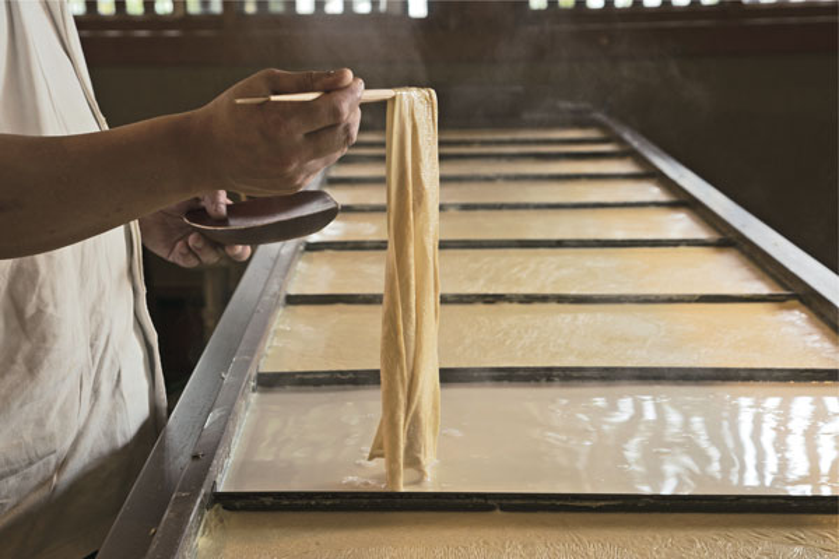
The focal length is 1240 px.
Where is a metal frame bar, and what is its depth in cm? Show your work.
Position in the image: (539, 503)
Endpoints: (216, 499), (836, 503)
Size in the image = √((836 - 216)² + (503 - 499)²) = 620 px
True size ≈ 43.2 cm
Depth = focal length × true size / size in the image = 1240 × 43.2 / 620 = 86.4 cm
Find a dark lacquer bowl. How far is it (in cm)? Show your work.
Position in the image: (267, 218)
Endpoints: (189, 225), (339, 208)
Size in the image = √((339 - 189)² + (225 - 208)²) = 151 px
True size ≈ 12.1 cm
Depth = focal length × true size / size in the image = 1240 × 12.1 / 151 = 99.4 cm
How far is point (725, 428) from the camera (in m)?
0.97
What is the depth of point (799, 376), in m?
1.06
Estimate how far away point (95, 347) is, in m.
0.94
